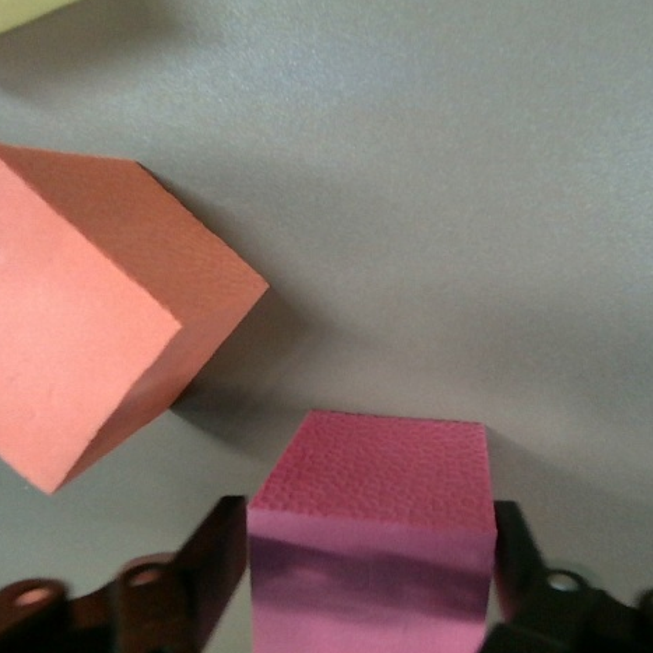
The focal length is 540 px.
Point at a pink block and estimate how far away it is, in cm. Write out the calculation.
Pixel: (372, 516)
Edges: (250, 536), (495, 536)
Size in the image = 495 − 250 = 245 px
Physical size ≈ 5.7 cm
Distance from the camera = focal length × physical size / size in the image = 540 × 5.7 / 245 = 12.6 cm
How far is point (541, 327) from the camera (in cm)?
17.1
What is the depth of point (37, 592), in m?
0.10
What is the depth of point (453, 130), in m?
0.16
